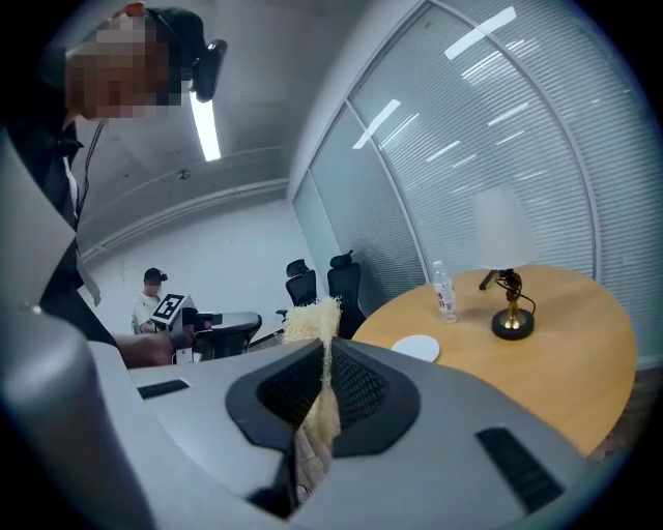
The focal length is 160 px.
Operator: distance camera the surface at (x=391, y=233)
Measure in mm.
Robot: I'd estimate 1281 millimetres.
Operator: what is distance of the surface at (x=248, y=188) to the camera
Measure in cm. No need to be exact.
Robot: It's roughly 248 centimetres from the lens.
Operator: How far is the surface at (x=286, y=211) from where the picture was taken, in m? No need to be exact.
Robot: It's 3.09 metres away.
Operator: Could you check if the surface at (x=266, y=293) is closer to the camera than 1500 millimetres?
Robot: no
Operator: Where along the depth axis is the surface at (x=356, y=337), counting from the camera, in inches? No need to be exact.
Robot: Maybe 25 inches.
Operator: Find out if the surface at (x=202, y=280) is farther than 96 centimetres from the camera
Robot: yes
